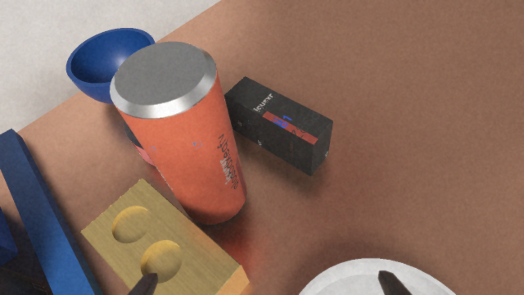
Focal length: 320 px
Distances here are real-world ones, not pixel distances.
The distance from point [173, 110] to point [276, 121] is 11.2 cm.
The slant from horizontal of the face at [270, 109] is 0 deg.
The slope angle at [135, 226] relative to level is 0 deg.
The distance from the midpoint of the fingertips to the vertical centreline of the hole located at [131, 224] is 10.8 cm.
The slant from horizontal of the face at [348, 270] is 79 deg.
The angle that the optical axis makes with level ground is 55 deg.
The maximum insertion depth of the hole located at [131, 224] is 0.4 cm.
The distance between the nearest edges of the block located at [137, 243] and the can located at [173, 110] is 0.6 cm.
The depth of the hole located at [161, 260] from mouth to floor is 0.8 cm.
